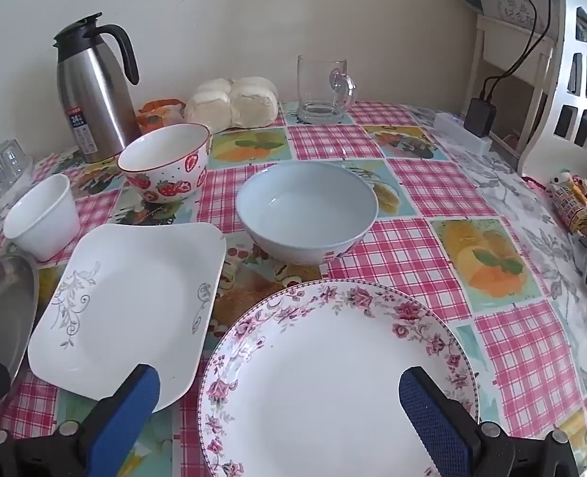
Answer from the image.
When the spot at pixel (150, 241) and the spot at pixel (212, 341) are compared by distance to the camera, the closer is the spot at pixel (212, 341).
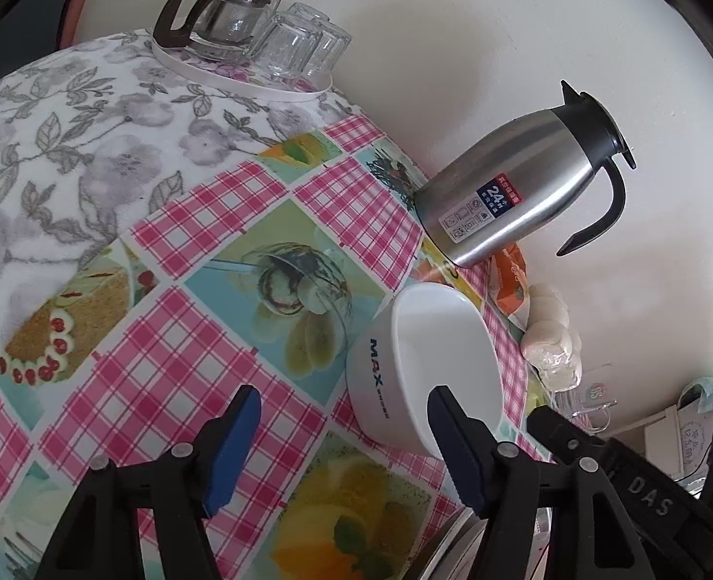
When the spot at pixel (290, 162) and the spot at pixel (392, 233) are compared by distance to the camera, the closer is the spot at pixel (290, 162).
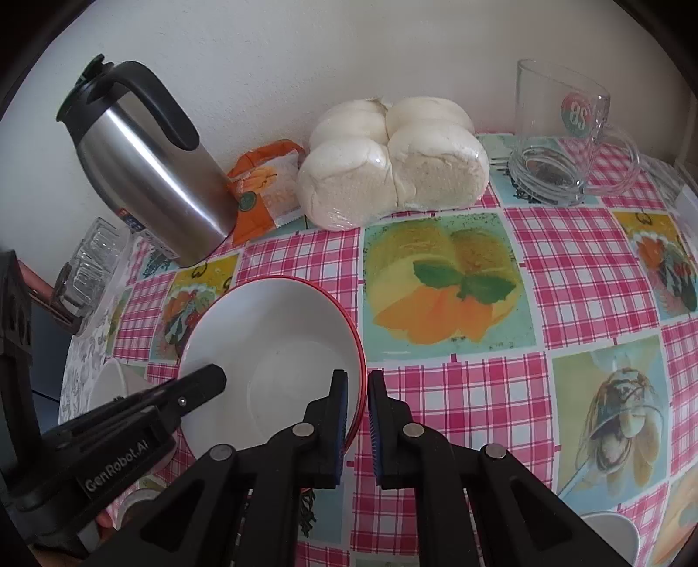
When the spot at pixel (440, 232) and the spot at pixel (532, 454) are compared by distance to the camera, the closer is the spot at pixel (532, 454).
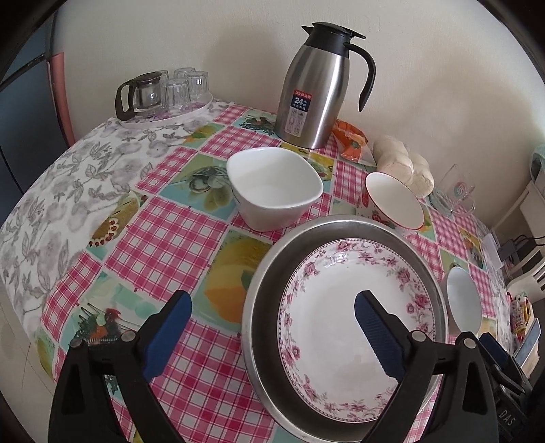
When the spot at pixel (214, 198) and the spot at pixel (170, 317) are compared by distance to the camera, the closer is the spot at pixel (170, 317).
